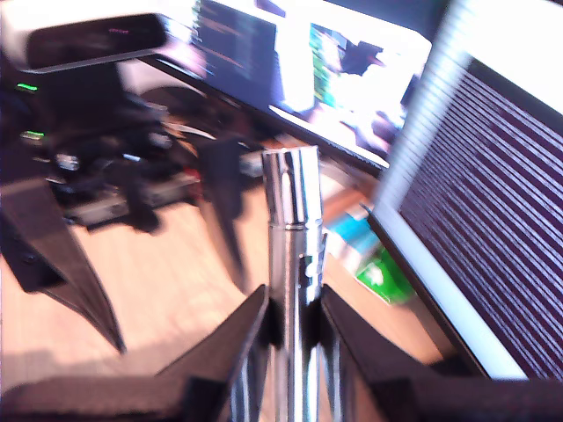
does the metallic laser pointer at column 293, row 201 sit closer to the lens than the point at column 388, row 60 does yes
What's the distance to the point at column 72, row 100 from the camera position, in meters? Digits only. 0.237
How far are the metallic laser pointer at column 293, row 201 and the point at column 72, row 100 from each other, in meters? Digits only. 0.190
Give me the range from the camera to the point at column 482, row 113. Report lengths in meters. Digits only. 0.381
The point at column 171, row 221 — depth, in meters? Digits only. 0.701
